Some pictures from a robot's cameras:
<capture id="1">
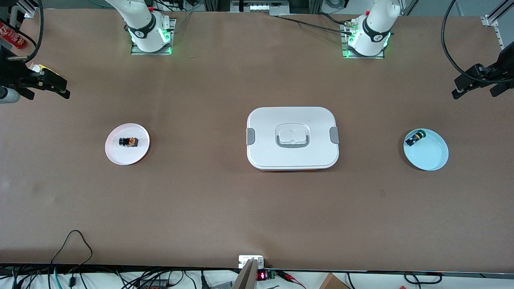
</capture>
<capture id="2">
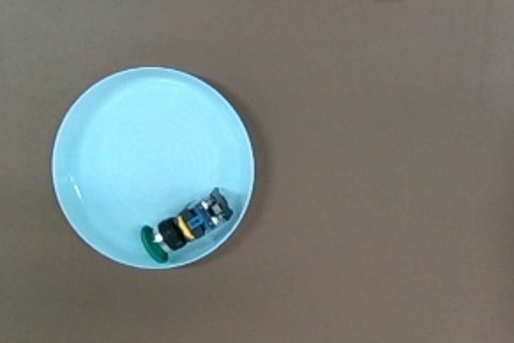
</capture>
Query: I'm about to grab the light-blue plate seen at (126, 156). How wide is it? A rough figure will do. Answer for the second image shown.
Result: 187 millimetres
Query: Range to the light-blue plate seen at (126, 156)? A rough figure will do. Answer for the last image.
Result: 635 millimetres
